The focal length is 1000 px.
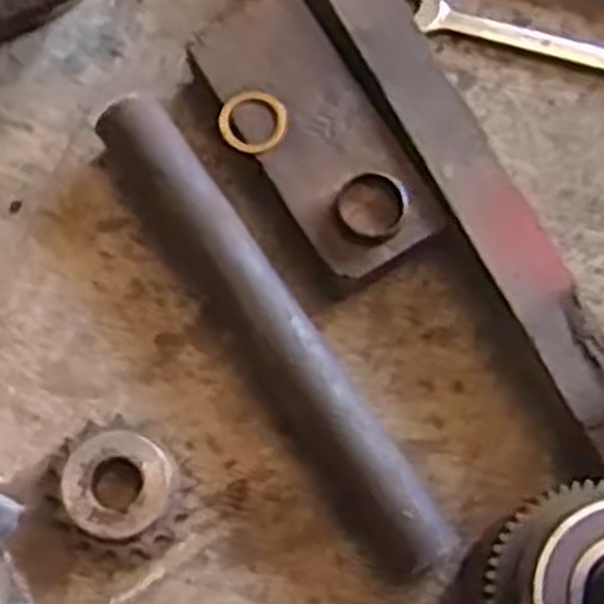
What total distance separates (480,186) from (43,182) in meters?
0.33

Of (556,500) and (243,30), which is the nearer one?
(556,500)

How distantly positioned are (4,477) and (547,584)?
381 mm

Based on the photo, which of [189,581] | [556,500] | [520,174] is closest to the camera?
[556,500]

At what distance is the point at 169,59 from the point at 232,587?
40.9 centimetres

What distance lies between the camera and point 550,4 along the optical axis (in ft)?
2.67

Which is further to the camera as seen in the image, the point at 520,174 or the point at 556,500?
the point at 520,174

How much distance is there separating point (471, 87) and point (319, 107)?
0.428 feet

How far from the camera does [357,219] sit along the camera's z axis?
2.315ft

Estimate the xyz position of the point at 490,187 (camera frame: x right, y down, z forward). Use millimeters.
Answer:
(131, -79, 697)

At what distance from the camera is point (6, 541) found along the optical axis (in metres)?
0.67

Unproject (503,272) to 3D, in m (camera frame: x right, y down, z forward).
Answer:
(0.139, -0.020, 0.688)

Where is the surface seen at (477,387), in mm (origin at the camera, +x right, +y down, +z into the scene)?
(130, 63, 733)

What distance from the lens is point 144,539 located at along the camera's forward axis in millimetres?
673

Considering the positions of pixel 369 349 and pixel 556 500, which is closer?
pixel 556 500

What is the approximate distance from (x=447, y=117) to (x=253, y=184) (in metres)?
0.15

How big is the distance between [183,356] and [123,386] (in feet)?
0.18

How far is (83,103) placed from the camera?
2.550ft

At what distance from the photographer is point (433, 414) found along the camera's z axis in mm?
725

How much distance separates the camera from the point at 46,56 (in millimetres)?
782

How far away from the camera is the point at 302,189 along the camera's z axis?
0.72 m

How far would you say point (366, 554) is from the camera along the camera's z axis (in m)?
0.68

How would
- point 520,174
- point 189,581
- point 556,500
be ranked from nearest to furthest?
point 556,500 < point 189,581 < point 520,174
